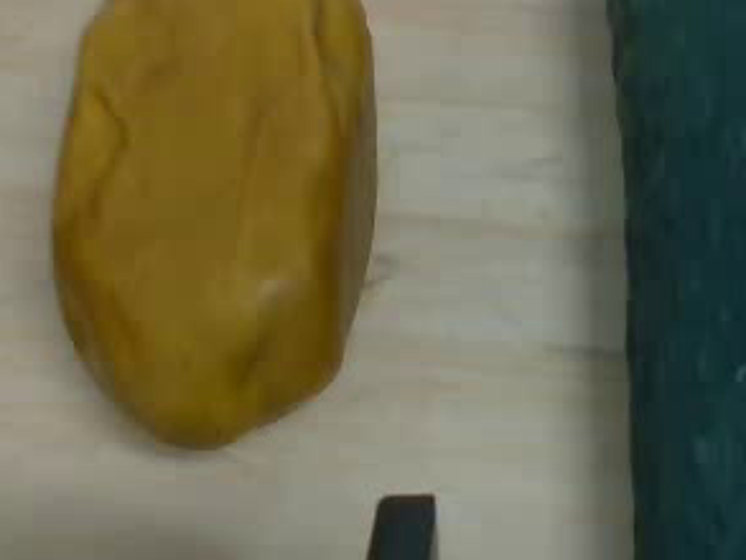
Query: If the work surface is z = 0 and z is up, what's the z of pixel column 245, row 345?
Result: 46 mm
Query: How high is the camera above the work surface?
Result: 276 mm
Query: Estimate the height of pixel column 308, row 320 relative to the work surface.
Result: 43 mm
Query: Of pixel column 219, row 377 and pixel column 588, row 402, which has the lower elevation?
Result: pixel column 588, row 402
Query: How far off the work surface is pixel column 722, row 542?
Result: 32 mm
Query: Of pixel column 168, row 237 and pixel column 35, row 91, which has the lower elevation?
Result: pixel column 35, row 91
